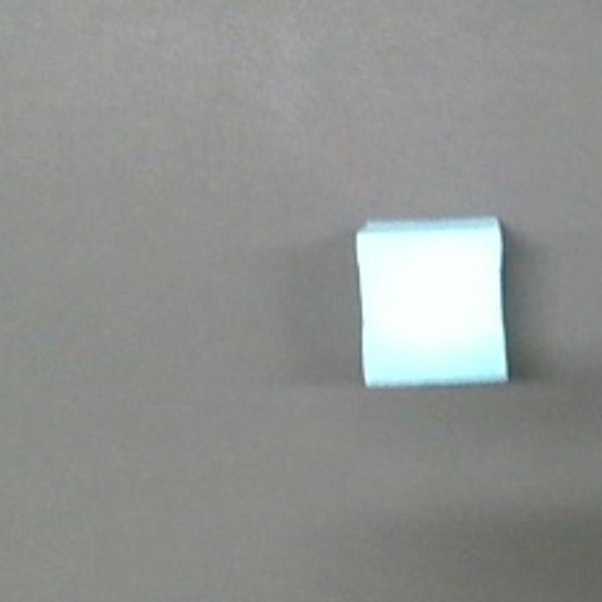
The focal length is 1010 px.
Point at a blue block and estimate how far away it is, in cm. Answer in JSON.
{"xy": [428, 274], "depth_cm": 40.4}
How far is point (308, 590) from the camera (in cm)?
49.5
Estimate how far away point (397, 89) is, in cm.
44.8
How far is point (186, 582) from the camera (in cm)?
49.5
